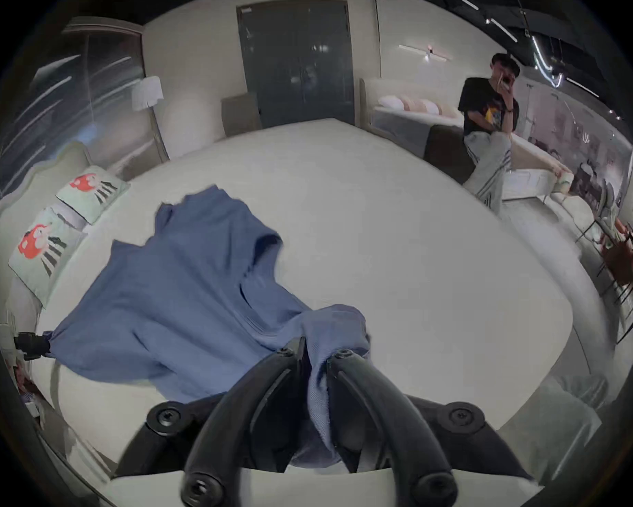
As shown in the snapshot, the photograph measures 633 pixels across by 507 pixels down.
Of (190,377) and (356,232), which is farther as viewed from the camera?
(356,232)

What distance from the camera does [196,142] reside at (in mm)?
2066

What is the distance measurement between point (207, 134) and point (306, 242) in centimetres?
279.7

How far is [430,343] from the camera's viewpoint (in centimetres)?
15.4

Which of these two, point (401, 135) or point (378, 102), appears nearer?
point (401, 135)

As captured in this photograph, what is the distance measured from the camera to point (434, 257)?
22.7 cm

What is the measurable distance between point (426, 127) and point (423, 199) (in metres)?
1.59

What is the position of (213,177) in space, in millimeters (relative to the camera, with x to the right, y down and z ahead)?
(-312, -229, 509)

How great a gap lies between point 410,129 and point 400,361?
2.08 m

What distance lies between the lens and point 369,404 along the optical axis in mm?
56

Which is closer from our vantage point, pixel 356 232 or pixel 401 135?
pixel 356 232

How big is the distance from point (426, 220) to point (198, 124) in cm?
291.6

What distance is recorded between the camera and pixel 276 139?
0.76 meters

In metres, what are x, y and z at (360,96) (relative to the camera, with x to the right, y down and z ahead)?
(0.618, -2.268, 2.187)

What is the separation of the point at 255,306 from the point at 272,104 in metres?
2.84

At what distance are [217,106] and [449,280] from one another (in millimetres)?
2930

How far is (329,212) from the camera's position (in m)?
0.31

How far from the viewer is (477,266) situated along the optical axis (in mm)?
208

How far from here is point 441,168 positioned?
4.167 ft

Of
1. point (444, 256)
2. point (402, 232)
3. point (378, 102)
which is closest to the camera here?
point (444, 256)

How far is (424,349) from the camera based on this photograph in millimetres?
151

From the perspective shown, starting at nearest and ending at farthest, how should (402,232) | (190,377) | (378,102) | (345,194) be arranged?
(190,377) < (402,232) < (345,194) < (378,102)

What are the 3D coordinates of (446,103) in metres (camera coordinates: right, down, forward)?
(2.008, -2.345, 1.979)
